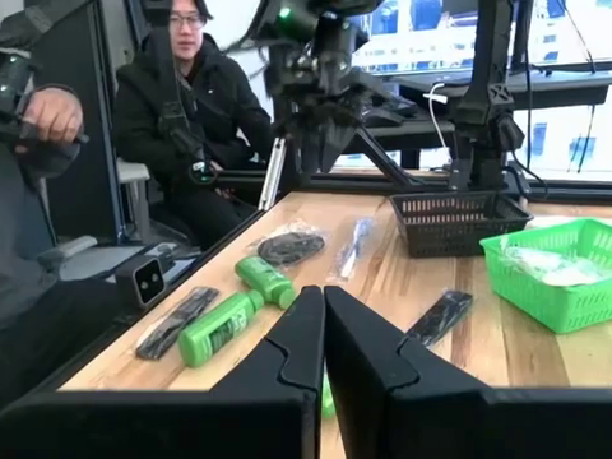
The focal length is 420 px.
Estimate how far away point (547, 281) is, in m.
0.35
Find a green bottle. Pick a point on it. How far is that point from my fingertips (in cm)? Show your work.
Where the fingertips would meet: at (329, 301), depth ~ 10.9 cm
Green bottle: at (213, 329), depth ~ 37.4 cm
Forward = object depth - fingertip depth = 37.4 - 10.9 = 26.5 cm
Right of the fingertips ~ -7.9 cm
Down from the fingertips ~ 7.0 cm
Distance = sqrt(forward**2 + right**2 + down**2) = sqrt(26.5**2 + (-7.9)**2 + 7.0**2) = 28.5 cm
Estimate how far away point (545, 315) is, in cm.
37.9
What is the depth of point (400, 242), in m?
0.57
